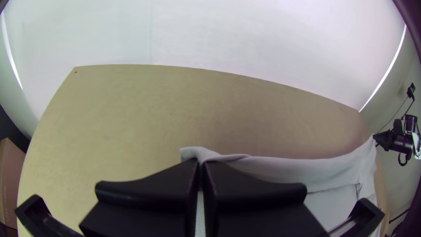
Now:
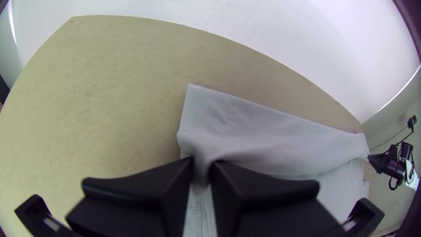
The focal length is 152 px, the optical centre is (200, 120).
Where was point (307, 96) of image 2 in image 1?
[292, 104]
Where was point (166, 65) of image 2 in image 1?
[162, 107]
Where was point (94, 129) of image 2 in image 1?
[116, 163]
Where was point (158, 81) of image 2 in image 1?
[159, 121]
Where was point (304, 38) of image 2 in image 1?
[280, 51]
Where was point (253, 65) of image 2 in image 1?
[236, 90]
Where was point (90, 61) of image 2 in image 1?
[102, 110]
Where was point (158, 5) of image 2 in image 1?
[147, 52]
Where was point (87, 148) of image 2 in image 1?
[113, 177]
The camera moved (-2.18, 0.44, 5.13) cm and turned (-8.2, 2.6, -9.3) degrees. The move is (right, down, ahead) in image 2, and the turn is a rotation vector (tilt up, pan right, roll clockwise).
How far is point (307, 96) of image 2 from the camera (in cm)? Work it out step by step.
Same point in image 1: (292, 104)
Lens distortion: too large to triangulate
Depth by eye ≈ 27.5 cm
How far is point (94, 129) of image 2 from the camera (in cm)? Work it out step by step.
Same point in image 1: (116, 163)
Lens distortion: too large to triangulate
Depth by eye ≈ 12.0 cm
